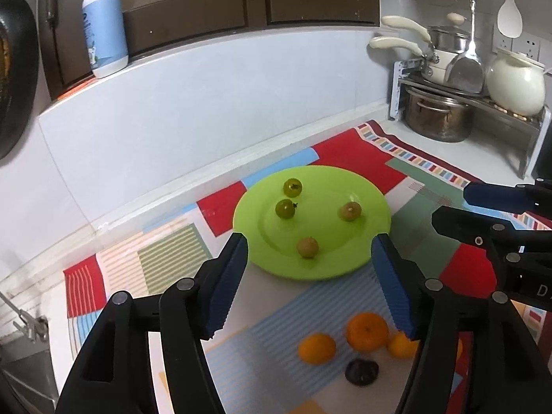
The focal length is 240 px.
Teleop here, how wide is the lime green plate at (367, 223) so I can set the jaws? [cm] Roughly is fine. 22 cm.
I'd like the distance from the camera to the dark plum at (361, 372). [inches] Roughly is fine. 6 in.
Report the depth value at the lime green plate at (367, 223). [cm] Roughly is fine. 32 cm.
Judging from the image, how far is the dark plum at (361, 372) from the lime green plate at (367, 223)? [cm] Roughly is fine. 20 cm.
